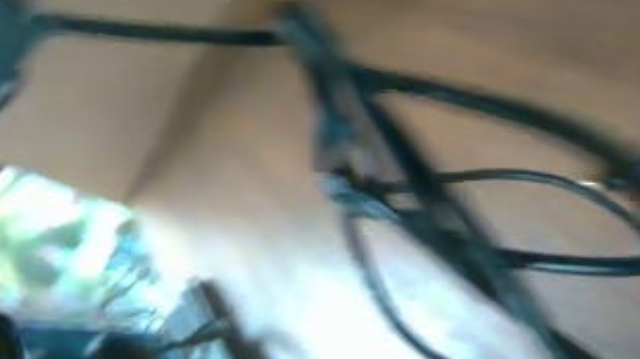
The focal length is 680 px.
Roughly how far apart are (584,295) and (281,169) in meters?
0.360

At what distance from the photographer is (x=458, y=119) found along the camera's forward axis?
1.533ft

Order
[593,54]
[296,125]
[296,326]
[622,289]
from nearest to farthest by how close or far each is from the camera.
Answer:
1. [622,289]
2. [593,54]
3. [296,326]
4. [296,125]

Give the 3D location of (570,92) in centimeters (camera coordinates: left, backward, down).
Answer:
(-15.0, -39.1, -5.2)

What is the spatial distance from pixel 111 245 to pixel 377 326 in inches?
93.82

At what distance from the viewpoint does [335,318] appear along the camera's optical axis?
50.9cm

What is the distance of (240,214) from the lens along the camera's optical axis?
69.1 cm

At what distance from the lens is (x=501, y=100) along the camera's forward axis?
0.425 m

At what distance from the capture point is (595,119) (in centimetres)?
37.1

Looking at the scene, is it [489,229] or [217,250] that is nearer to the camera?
[489,229]

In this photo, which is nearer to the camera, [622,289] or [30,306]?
[622,289]

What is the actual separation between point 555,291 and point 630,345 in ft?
0.166

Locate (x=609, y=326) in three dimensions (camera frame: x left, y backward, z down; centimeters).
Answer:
(-14.1, -32.8, 7.1)

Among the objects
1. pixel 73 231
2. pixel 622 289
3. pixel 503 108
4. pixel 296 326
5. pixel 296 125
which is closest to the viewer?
pixel 622 289

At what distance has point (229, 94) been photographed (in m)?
0.822

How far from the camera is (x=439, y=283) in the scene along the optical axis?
1.418 ft

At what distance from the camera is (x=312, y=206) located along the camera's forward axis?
1.917 feet

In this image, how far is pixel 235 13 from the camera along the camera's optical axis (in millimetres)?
903

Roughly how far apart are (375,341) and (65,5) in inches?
25.21

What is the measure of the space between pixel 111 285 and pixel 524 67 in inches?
100.67

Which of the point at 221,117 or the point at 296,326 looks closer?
the point at 296,326

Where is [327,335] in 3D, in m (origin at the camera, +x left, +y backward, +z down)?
(-0.006, -0.510, 0.113)

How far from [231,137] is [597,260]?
0.504 meters
